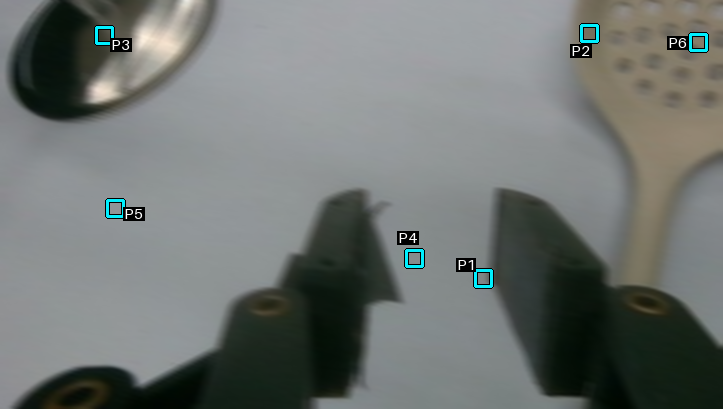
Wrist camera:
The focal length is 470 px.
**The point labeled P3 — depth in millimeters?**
roughly 306 millimetres

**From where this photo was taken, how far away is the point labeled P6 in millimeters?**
roughly 192 millimetres

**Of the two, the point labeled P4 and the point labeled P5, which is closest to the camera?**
the point labeled P4

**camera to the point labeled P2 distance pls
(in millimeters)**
roughly 209 millimetres

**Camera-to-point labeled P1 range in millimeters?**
roughly 198 millimetres

